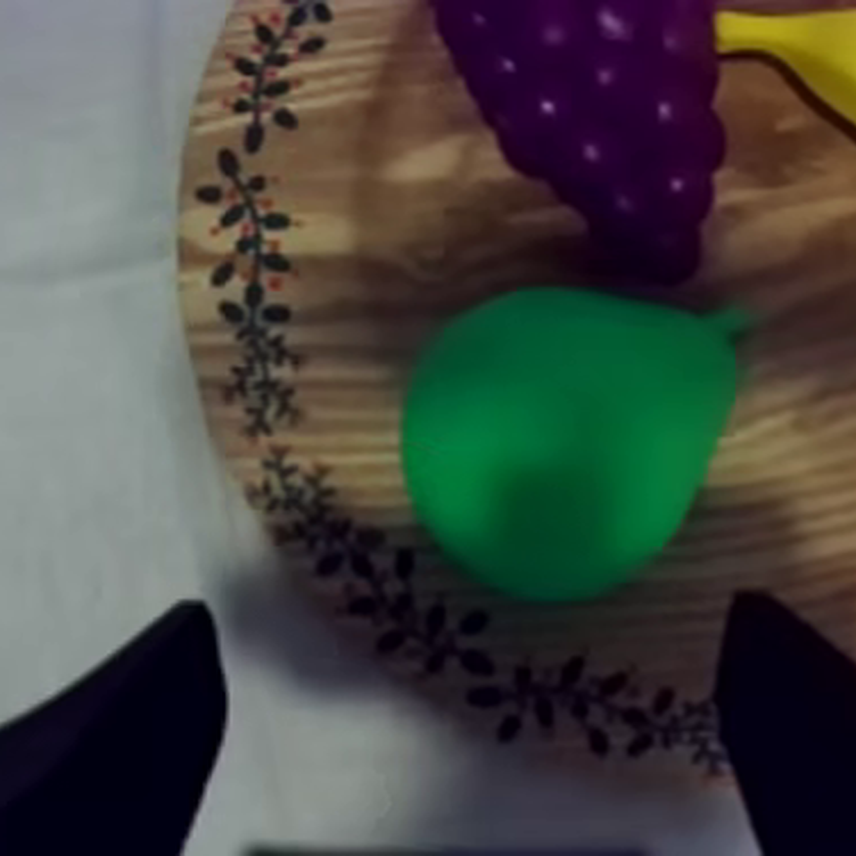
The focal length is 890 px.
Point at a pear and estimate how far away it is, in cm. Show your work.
Pixel: (565, 438)
Edge pixels: (541, 599), (584, 290)
Size in pixels = sqrt((584 - 541)**2 + (599 - 290)**2) = 312 px
Physical size ~ 6.3 cm
Depth = focal length * physical size / size in pixels = 890 * 6.3 / 312 = 18.0 cm
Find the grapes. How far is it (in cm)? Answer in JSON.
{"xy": [590, 105], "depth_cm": 18.2}
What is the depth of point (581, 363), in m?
0.17
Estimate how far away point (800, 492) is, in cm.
21.3
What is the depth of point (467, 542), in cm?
17.3
